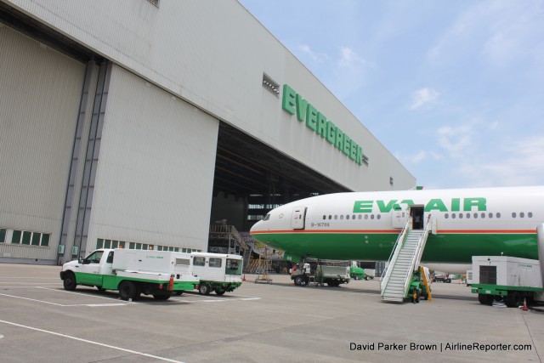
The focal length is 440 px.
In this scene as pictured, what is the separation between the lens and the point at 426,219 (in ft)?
83.1

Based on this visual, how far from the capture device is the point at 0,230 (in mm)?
26938

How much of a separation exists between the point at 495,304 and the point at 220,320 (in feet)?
54.1

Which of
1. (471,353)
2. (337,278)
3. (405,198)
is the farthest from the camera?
(337,278)

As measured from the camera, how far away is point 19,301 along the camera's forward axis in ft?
41.6

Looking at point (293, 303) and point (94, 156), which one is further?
point (94, 156)

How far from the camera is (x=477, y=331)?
488 inches

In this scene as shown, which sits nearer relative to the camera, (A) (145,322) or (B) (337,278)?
(A) (145,322)

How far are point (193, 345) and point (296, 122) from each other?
4249cm

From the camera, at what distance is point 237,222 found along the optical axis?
7844 centimetres

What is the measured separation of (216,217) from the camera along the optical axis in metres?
74.9

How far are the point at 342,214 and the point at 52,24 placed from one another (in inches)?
832

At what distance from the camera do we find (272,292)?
77.0ft

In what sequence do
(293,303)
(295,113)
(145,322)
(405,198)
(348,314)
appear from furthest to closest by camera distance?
(295,113)
(405,198)
(293,303)
(348,314)
(145,322)

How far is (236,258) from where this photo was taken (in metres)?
20.4

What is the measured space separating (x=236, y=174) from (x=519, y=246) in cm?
4469

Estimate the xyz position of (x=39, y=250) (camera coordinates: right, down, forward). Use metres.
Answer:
(-15.37, 4.55, 29.20)

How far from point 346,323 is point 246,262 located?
4791cm

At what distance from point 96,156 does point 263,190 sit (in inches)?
1829

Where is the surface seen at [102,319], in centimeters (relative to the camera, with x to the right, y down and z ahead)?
(-416, 338, 1084)

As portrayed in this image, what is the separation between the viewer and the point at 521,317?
54.7 ft

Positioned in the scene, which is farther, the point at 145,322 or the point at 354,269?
the point at 354,269

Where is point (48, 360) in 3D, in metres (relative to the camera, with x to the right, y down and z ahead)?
(-3.42, 2.74, 6.77)
